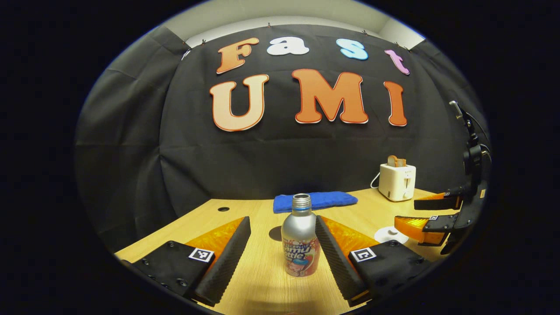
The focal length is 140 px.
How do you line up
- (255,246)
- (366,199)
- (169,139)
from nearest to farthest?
(255,246) < (366,199) < (169,139)

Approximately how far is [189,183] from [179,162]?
144 mm

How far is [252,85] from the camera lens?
0.569 m

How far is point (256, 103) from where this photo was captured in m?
0.586

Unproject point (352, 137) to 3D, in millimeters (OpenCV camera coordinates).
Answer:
(352, -125, 615)

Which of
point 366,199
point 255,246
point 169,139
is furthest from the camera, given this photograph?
point 169,139

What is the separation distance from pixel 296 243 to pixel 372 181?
26.87 inches

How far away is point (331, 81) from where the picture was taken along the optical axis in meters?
0.556

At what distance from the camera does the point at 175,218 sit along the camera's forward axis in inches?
24.98

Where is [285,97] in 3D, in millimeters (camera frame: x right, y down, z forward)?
(21, -322, 575)

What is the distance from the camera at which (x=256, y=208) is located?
0.552 meters

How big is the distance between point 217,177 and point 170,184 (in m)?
0.353

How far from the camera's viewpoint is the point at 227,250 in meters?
0.073

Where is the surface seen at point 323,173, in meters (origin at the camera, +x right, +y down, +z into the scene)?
(0.206, 0.075, 0.646)

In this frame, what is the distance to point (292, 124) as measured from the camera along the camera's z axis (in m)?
0.598

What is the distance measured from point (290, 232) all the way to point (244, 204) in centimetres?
49.5

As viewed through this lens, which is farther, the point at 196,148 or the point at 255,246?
the point at 196,148

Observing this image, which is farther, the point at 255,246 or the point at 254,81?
the point at 254,81

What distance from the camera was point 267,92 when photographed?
572 mm

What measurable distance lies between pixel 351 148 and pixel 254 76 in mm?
619

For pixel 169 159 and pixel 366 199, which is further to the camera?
pixel 169 159

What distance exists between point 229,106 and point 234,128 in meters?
0.133

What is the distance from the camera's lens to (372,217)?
337mm
